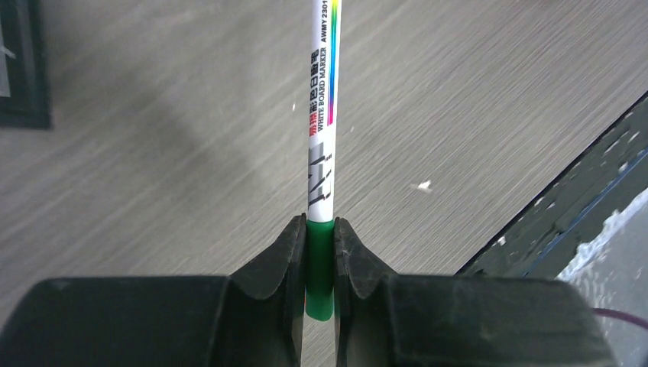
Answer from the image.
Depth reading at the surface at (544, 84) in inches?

~11.5 inches.

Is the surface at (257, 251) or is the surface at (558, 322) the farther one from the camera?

The surface at (257, 251).

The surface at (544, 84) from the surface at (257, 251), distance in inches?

~11.2 inches.

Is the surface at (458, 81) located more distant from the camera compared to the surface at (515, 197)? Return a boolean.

False

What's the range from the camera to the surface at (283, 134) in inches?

~8.7 inches.

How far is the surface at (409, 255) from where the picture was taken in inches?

~11.3 inches.

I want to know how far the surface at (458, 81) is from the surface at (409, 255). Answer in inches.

~5.9 inches.

